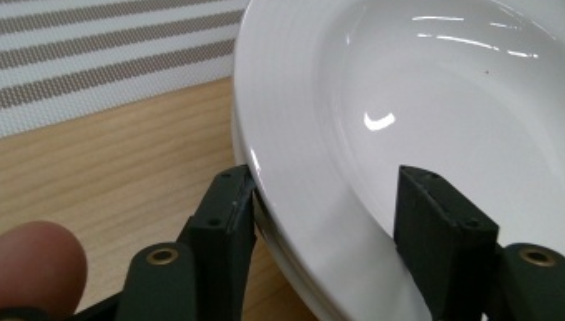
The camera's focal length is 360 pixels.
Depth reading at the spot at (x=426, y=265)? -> 7.7 cm.
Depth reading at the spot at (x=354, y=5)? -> 16.1 cm.
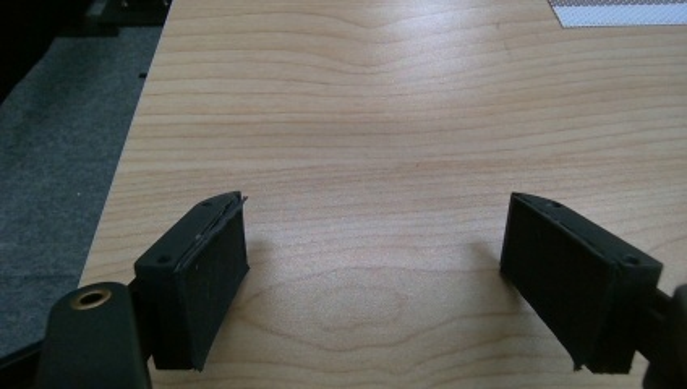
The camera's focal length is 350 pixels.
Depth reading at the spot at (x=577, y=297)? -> 6.7 cm.
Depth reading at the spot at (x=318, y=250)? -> 10.7 cm.
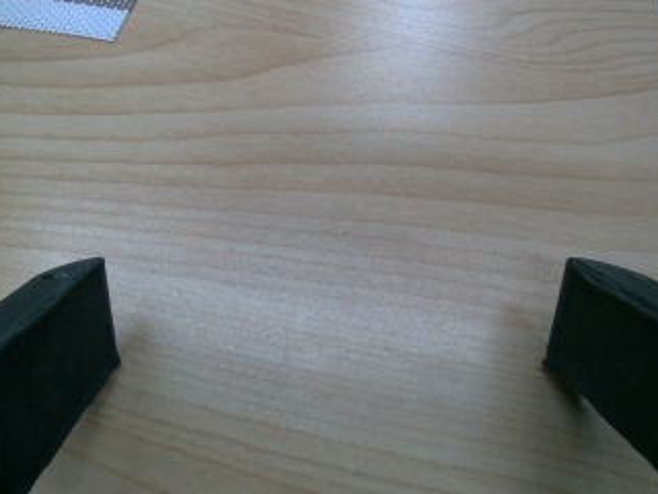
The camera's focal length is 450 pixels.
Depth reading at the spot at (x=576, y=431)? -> 9.6 cm.
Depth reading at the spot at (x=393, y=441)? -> 9.2 cm.
